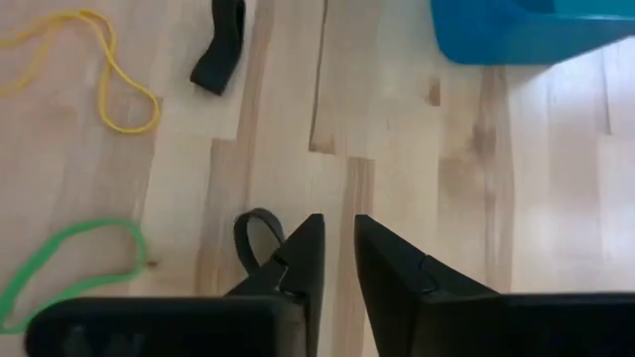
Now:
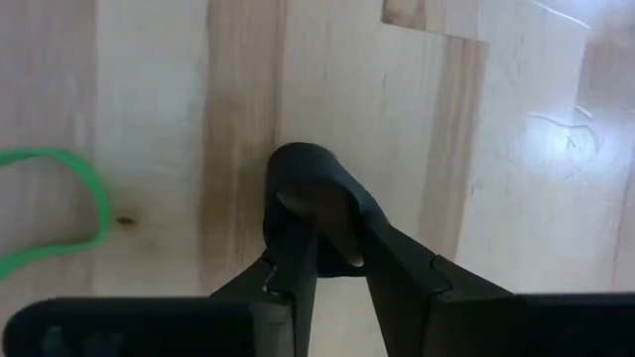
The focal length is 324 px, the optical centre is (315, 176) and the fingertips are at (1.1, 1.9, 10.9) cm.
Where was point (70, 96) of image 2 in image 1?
[133, 192]
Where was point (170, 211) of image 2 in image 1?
[180, 257]
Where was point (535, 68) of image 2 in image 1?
[407, 174]
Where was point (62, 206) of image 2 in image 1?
[115, 255]
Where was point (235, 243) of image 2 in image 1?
[217, 279]
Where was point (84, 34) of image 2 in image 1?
[144, 161]
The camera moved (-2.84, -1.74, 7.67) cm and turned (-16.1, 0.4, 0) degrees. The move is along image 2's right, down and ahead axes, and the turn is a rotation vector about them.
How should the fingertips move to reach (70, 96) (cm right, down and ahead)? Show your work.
In image 1: (133, 192)
Lens distortion: small
Corrected for the turn = (133, 192) rotated by (16.1, -0.4, 0) degrees = (125, 99)
Parallax in x = 125 - 70 = 55 px
Pixels from centre = 125 - 315 = -190 px
Depth = (focal length × move right - pixels from centre × move ahead) / parallax = (324 × (-2.84) - (-190) × 7.67) / 55 = (-920.16 - (-1457.3)) / 55 = 537.14 / 55 = 9.8 cm
Right of the camera = (x - centre x) × depth / focal length = (70 - 315) × 9.8 / 324 = -7.4 cm
Down from the camera = (y - centre y) × depth / focal length = (96 - 176) × 9.8 / 324 = -2.4 cm
Offset = (right, down, depth) - fingertips = (-7.4, -2.4, 9.8) - (1.1, 1.9, 10.9) = (-8.5, -4.3, -1.1) cm
If I closed now, would that point be between the fingertips? no
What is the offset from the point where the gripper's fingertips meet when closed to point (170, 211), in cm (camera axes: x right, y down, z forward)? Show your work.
In image 1: (180, 257)
Lens distortion: small
Corrected for the turn = (180, 257) rotated by (16.1, -0.4, 0) degrees = (181, 164)
Parallax in y = 164 - 211 = -47 px
Pixels from centre = 164 - 176 = -12 px
Depth = (focal length × move down - pixels from centre × move ahead) / parallax = (324 × (-1.74) - (-12) × 7.67) / (-47) = (-563.76 - (-92.04)) / (-47) = -471.72 / (-47) = 10.0 cm
Right of the camera = (x - centre x) × depth / focal length = (170 - 315) × 10.0 / 324 = -4.5 cm
Down from the camera = (y - centre y) × depth / focal length = (211 - 176) × 10.0 / 324 = 1.1 cm
Offset = (right, down, depth) - fingertips = (-4.5, 1.1, 10.0) - (1.1, 1.9, 10.9) = (-5.6, -0.8, -0.9) cm
If I closed now, would that point be between the fingertips? no
